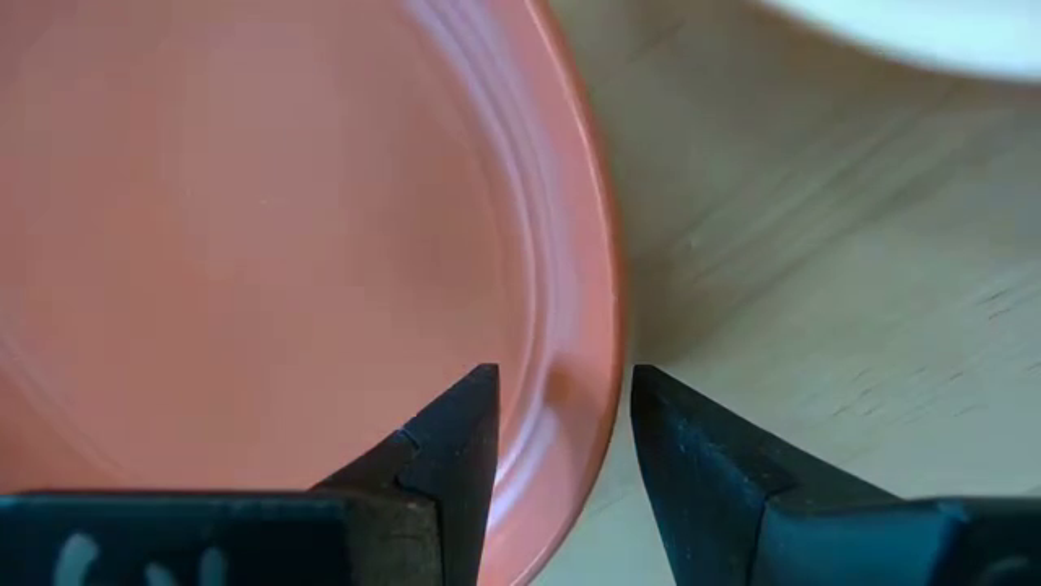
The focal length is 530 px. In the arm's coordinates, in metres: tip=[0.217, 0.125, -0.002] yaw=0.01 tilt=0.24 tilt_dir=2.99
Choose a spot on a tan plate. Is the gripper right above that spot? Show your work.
Tan plate: at (304, 205)
Going straight down, the gripper lands at: (572, 389)
Offset right in the picture ≈ -0.063 m
Offset up in the picture ≈ 0.036 m
Picture right, in the arm's axes = (cos(yaw), sin(yaw)) = (cos(0.01), sin(0.01)) = (1.000, 0.010)
Picture up, in the arm's axes = (-sin(yaw), cos(yaw)) = (-0.010, 1.000)
Move = offset right × picture right + offset up × picture up = -0.063 × (1.000, 0.010) + 0.036 × (-0.010, 1.000) = (-0.063, 0.035) m
Goal = tip + move = (0.217, 0.125) + (-0.063, 0.035) = (0.154, 0.160) m
Length of the move = √((-0.063)² + 0.035²) = 0.072 m
Lined up (within 0.02 m)? 0.072 ≥ 0.02, so no
